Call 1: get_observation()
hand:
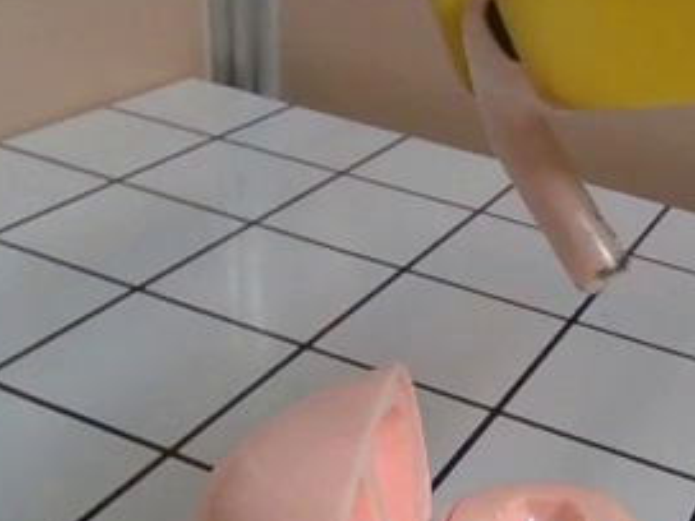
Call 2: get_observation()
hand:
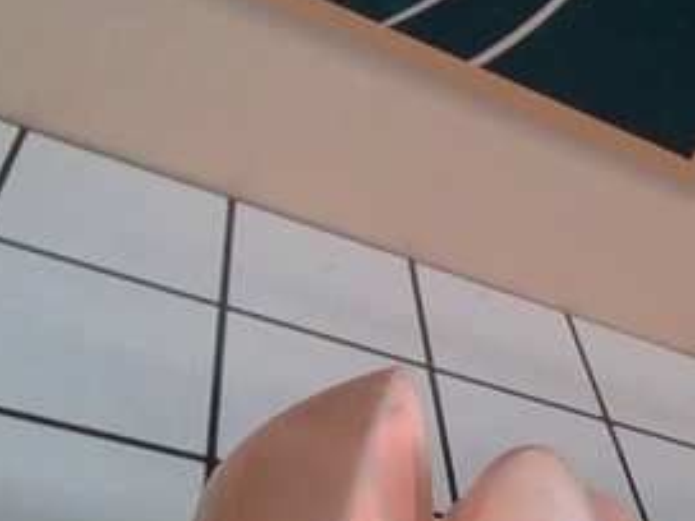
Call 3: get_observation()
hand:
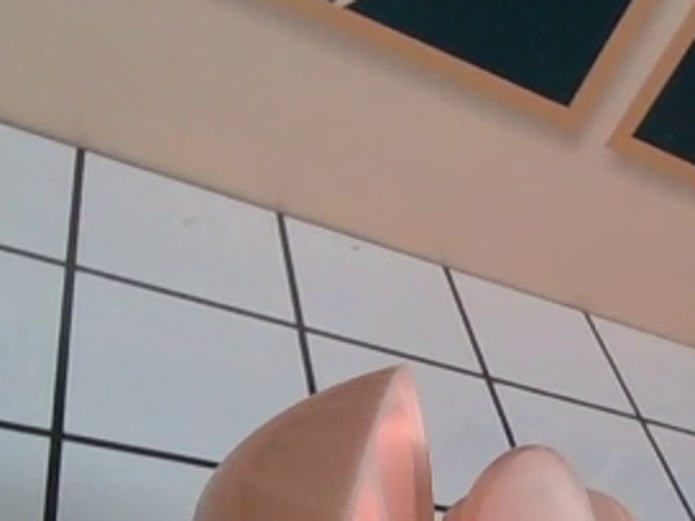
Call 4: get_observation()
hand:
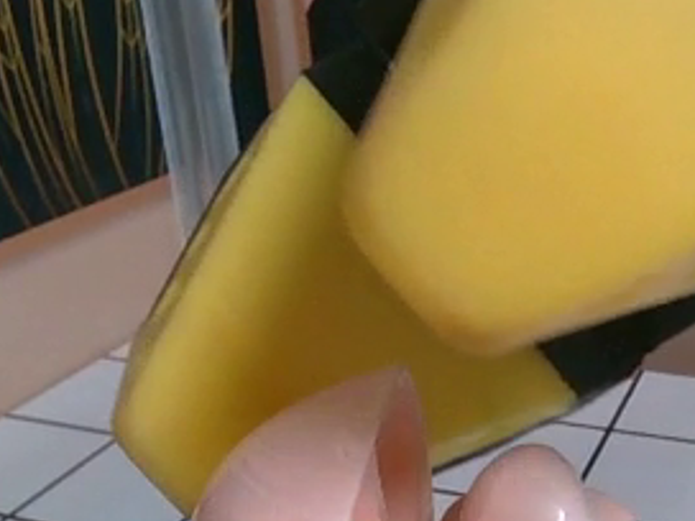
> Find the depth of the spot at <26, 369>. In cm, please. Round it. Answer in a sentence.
That's 74 cm.
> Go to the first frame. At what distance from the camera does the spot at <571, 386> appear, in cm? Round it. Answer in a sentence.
It's about 47 cm away.
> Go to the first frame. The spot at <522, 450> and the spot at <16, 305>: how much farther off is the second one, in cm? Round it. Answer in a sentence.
The gap is 10 cm.
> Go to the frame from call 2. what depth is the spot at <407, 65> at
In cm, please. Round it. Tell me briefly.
51 cm.
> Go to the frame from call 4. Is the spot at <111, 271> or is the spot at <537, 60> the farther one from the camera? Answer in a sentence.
The spot at <111, 271> sits farther back.
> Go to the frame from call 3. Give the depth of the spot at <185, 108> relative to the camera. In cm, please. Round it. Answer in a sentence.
Its depth is about 51 cm.
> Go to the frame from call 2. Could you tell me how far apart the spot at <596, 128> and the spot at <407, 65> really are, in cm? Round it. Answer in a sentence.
That's roughly 10 cm.
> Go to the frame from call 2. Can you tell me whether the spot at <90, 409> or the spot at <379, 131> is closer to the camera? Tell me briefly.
the spot at <90, 409>
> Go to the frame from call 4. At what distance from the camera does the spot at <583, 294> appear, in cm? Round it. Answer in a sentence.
It's 7 cm away.
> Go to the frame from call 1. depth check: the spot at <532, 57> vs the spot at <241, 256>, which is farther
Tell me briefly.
the spot at <241, 256>
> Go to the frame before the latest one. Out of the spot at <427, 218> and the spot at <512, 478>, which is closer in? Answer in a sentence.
The spot at <512, 478> is nearer.
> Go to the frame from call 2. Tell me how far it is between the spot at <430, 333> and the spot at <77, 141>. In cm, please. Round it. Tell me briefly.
approx 19 cm
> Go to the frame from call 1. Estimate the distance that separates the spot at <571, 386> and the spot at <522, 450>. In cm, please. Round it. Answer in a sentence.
I get 6 cm.
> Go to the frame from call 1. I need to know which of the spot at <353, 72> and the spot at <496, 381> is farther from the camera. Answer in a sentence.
The spot at <353, 72> lies farther out.
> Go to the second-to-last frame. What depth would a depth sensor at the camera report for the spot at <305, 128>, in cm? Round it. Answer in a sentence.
I'd say 53 cm.
